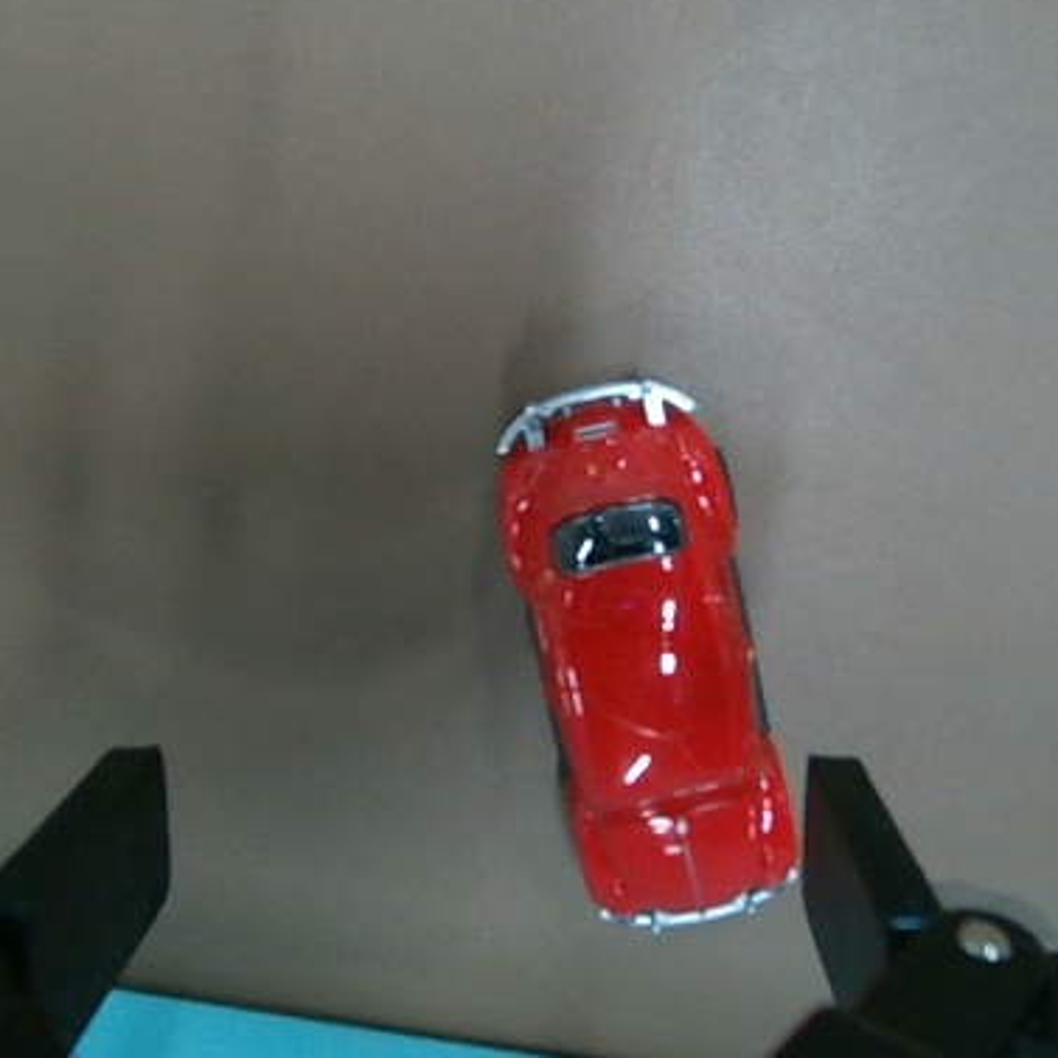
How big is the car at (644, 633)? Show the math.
Real size: about 10.5 cm
Opposite edges: (585, 387), (714, 919)
Apparent size = sqrt((714 - 585)^2 + (919 - 387)^2) = 547 px
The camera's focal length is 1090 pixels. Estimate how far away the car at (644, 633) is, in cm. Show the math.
Depth = focal length * real size / apparent size = 1090 * 10.5 / 547 = 20.9 cm
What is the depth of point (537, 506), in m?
0.202
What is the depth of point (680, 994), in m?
0.244
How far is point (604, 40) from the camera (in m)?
0.215
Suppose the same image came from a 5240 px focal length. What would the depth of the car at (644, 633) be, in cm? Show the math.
Depth = focal length * real size / apparent size = 5240 * 10.5 / 547 = 100.6 cm
